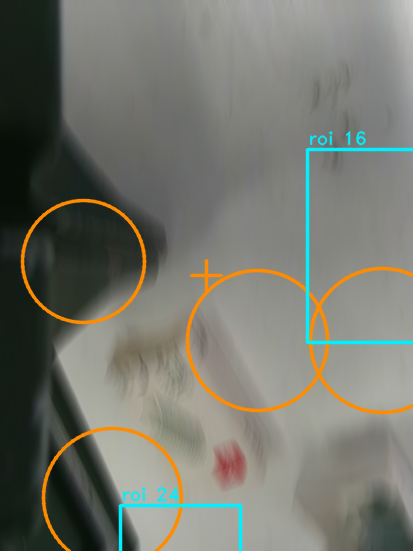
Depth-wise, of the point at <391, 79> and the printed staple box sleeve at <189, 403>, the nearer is the point at <391, 79>.
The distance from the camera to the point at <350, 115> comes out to 0.123 metres.
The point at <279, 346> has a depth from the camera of 0.154 metres.
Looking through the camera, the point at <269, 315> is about 0.151 metres away.
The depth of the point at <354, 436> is 0.158 metres.
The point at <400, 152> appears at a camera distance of 0.123 metres.
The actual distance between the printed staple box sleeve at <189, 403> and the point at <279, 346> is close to 0.032 metres.
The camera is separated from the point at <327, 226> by 0.135 metres.
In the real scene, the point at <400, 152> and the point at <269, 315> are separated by 0.058 metres, point to point.
